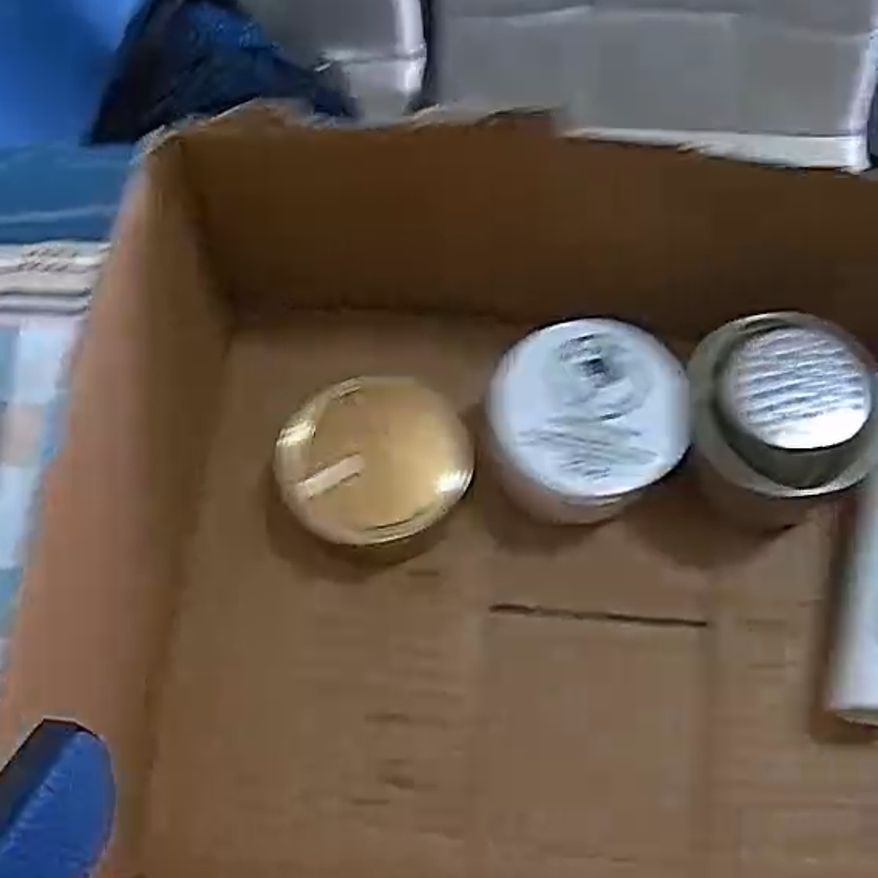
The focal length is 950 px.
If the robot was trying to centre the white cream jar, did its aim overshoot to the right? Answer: no
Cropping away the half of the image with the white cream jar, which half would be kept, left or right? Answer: left
